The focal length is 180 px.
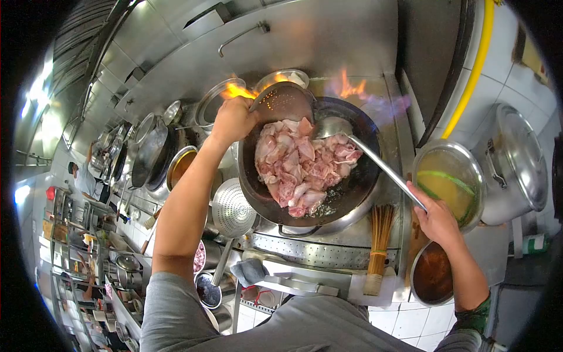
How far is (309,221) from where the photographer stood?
495mm

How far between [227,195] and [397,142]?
75.6cm

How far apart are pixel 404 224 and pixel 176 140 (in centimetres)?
124.0

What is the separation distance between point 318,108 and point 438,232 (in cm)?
55.7

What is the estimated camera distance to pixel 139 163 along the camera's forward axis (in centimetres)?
97.3

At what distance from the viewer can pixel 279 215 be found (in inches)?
19.94

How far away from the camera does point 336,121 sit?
0.491 meters

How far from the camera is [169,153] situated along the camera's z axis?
90.5 centimetres

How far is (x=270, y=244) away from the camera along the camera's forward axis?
2.206 feet

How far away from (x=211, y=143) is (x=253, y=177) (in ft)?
0.942

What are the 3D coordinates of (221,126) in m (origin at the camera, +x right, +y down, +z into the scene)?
(-0.125, -0.090, 0.290)

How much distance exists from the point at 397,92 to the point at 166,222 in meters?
1.011

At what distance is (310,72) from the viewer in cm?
91.3

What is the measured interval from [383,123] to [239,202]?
0.711 metres

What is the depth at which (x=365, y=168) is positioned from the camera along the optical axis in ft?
1.655

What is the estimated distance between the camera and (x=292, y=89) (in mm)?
473

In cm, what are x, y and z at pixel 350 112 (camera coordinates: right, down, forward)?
(20.6, -23.3, 59.0)

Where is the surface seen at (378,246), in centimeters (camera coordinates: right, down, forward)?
(26.3, 20.9, 48.1)
